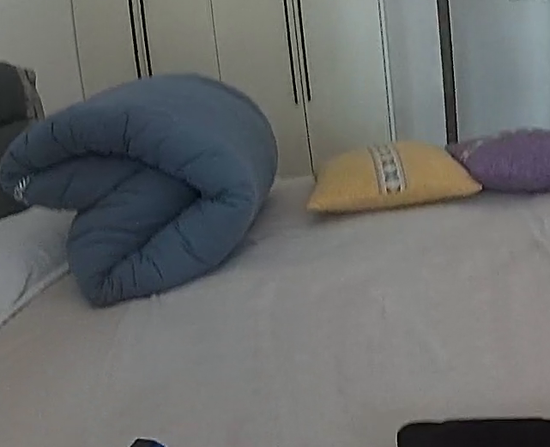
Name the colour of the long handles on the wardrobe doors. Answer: The wardrobe door handles are black.
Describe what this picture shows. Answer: A bed with a pale sheet holds a folded-over blue duvet on the left and a yellow and a purple cushion on the right, with light-coloured wardrobe doors behind it.
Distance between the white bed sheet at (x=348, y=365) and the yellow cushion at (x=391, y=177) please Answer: 65.0 centimetres.
